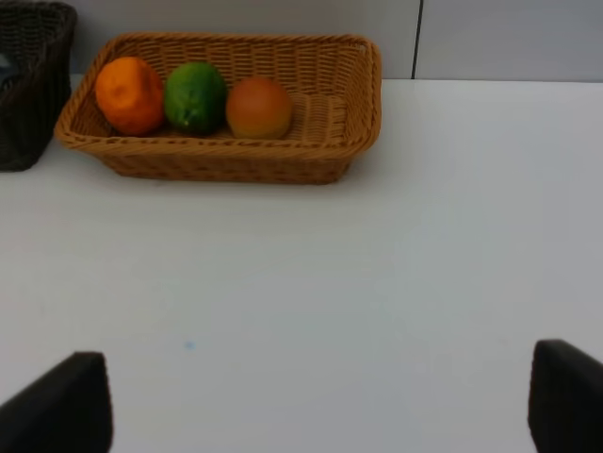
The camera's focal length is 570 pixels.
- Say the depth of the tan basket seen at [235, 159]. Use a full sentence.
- The range from the camera to the tan basket seen at [235, 159] is 20.2 in.
